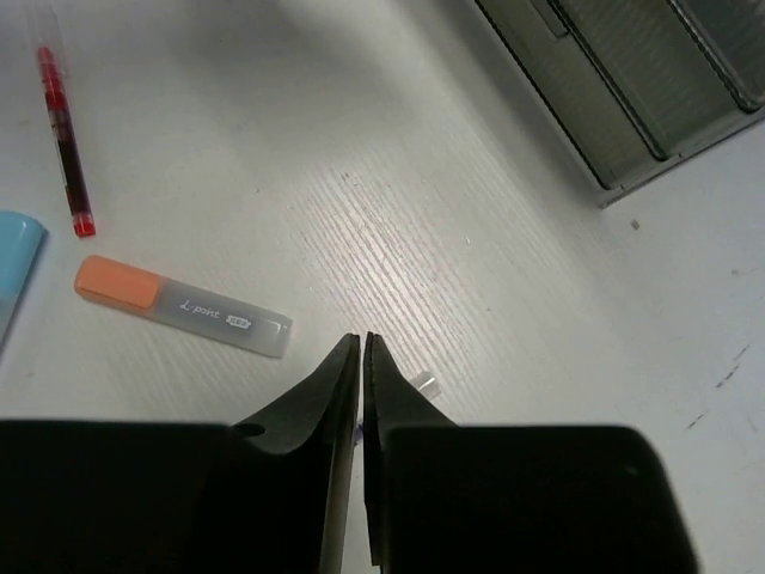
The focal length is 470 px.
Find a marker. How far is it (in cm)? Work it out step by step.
Position in the image: (108, 281)
Edge pixels: (77, 273), (287, 338)
Size in the image = √((287 − 77)² + (338 − 273)²) = 220 px
Physical size ≈ 11.6 cm
Distance = focal length × physical size ÷ size in the image = 470 × 11.6 ÷ 220 = 24.8 cm
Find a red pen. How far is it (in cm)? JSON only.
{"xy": [56, 102], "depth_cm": 26.7}
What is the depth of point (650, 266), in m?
0.296
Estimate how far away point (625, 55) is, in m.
0.225
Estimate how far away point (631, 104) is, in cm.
24.0
